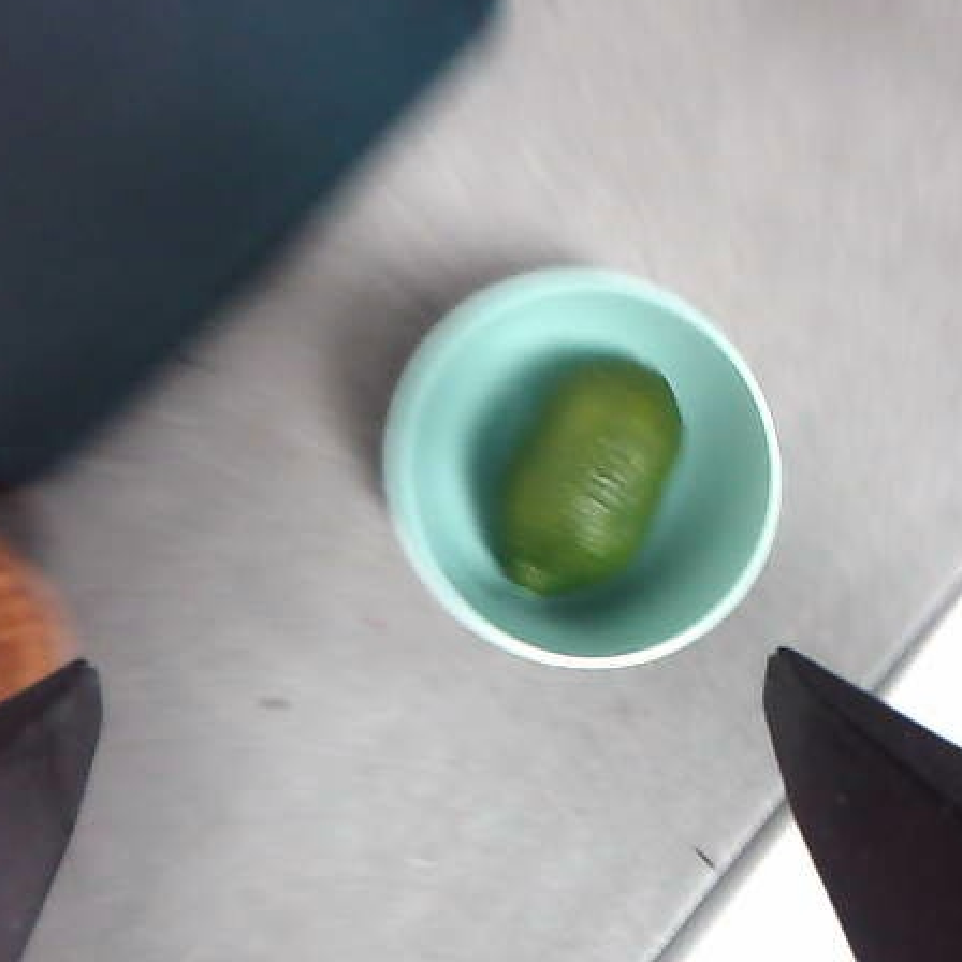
distance from fingertips to the bowl near [443, 544], in m? Round it. Leave out the unit.

0.19

